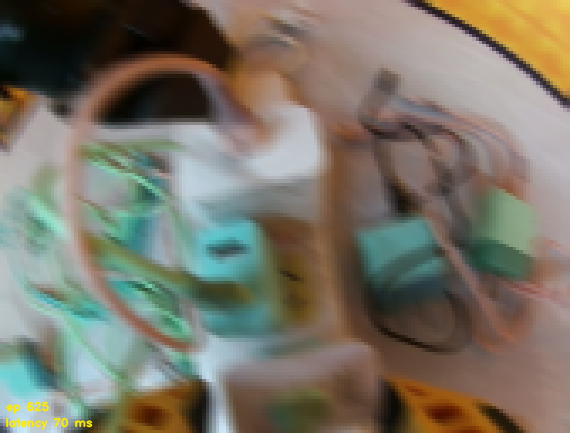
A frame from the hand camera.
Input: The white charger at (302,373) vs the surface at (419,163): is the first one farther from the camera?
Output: No.
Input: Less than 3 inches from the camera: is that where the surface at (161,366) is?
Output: No.
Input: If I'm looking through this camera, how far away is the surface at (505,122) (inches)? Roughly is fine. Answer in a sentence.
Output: Looking through the camera, the surface at (505,122) is about 8 inches away.
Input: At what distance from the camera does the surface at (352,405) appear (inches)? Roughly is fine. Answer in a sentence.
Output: The surface at (352,405) appears at a camera distance of 3 inches.
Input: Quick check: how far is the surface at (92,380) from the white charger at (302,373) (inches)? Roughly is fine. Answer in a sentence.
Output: The straight-line distance between the surface at (92,380) and the white charger at (302,373) is 7 inches.
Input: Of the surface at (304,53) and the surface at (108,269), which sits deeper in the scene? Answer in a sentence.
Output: Between the surface at (108,269) and the surface at (304,53), the one that lies farther from the camera is the surface at (304,53).
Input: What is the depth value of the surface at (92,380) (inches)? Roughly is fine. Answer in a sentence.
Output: Relative to the camera, the surface at (92,380) sits at a depth of 6 inches.
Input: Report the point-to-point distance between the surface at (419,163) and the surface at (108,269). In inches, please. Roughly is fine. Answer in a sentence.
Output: The surface at (419,163) and the surface at (108,269) sit about 9 inches from each other.
